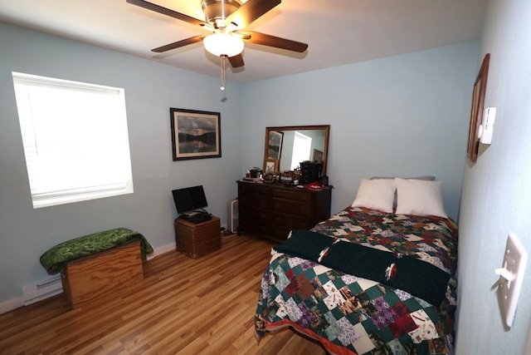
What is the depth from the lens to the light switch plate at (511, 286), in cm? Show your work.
Edge pixels: (520, 242), (503, 322)
Physical size across the view ≈ 15.3 cm
Size in the image = √((520 − 503)² + (322 − 242)²) = 82 px
Focal length ≈ 230 px
Depth = focal length × physical size ÷ size in the image = 230 × 15.3 ÷ 82 = 42.9 cm
